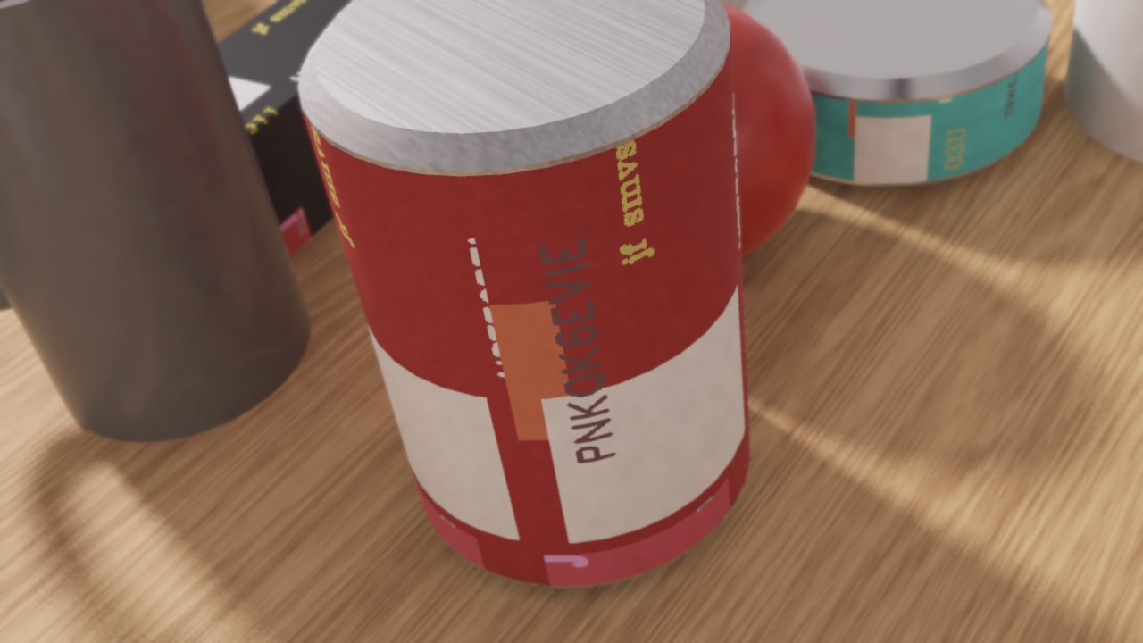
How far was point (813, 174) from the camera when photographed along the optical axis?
0.352 meters

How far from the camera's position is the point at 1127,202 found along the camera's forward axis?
0.333m

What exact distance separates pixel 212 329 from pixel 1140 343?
0.214 m

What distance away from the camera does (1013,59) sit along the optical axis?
33.1 cm

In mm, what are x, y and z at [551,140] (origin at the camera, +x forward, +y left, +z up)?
(191, 3, 27)

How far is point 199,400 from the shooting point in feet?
1.001

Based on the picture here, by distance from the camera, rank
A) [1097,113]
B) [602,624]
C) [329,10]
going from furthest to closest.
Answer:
[329,10]
[1097,113]
[602,624]

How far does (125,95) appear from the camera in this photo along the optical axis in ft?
0.843

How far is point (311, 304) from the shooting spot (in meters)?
0.344

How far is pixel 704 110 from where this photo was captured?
0.203 meters

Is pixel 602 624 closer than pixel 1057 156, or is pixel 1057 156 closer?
pixel 602 624

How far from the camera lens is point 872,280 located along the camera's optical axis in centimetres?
32.2

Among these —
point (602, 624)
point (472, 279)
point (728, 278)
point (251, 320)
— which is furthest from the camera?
point (251, 320)

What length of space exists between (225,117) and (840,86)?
0.155 meters

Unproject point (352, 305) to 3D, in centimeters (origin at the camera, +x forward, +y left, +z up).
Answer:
(34.1, 5.8, 0.4)

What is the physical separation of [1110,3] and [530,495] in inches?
8.21

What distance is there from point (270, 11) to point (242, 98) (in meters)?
0.051

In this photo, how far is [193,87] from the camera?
27.1 cm

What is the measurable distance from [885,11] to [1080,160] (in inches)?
2.64

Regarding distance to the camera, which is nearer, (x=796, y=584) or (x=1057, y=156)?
(x=796, y=584)

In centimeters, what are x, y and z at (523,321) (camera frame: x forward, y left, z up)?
(21.0, 0.8, 0.0)

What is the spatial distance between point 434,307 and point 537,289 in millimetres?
19
